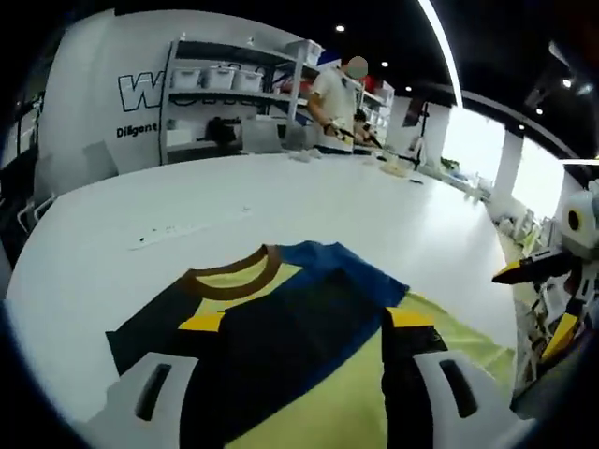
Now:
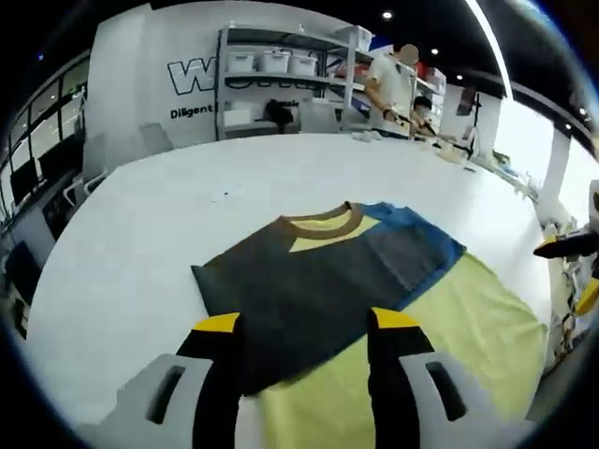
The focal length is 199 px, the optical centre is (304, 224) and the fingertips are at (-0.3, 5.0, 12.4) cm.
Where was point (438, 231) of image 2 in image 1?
[373, 272]
